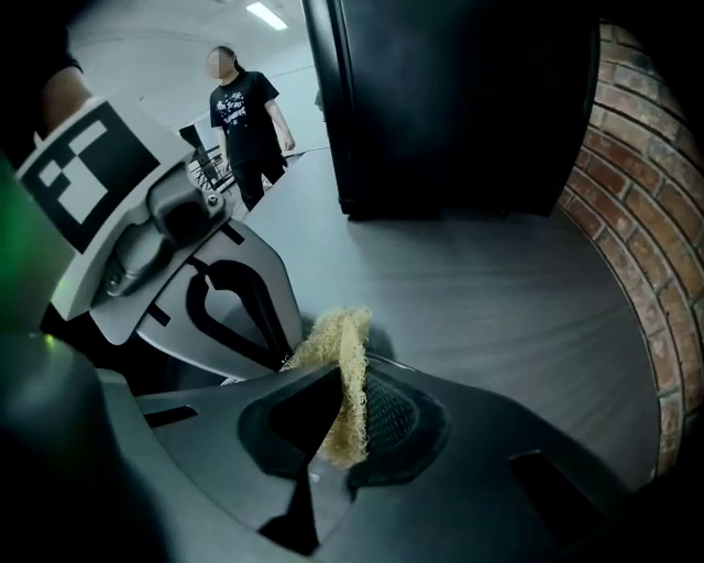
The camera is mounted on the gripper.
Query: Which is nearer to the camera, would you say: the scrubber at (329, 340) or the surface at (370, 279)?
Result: the scrubber at (329, 340)
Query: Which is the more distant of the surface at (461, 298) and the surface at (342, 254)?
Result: the surface at (342, 254)
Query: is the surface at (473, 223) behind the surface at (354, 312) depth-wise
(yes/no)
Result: yes
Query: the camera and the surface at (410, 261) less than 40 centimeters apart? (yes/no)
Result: yes
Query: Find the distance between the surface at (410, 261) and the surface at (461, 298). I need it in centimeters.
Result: 7.2 centimeters
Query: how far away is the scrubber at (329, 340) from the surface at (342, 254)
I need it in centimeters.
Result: 12.4 centimeters
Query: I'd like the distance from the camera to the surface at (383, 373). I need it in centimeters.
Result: 8.0 centimeters
